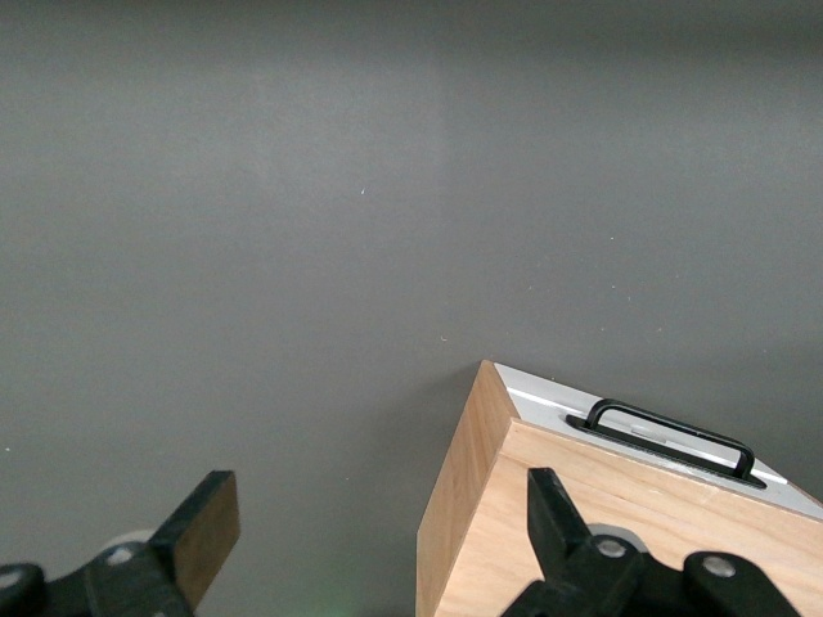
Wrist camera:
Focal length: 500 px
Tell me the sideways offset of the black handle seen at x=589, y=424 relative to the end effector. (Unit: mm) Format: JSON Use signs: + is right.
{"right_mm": 174}
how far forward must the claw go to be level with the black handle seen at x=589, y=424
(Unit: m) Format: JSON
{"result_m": 0.301}
